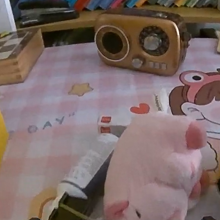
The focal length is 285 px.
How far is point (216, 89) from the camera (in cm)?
37.3
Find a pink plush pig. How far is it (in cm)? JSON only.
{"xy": [156, 179], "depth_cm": 19.1}
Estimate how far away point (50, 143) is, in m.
0.313
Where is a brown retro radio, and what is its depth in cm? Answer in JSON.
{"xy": [140, 47], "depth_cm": 38.5}
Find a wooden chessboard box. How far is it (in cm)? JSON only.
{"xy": [7, 58], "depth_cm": 40.1}
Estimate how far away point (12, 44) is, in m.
0.440
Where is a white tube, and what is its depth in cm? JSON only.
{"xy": [89, 164], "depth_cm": 24.1}
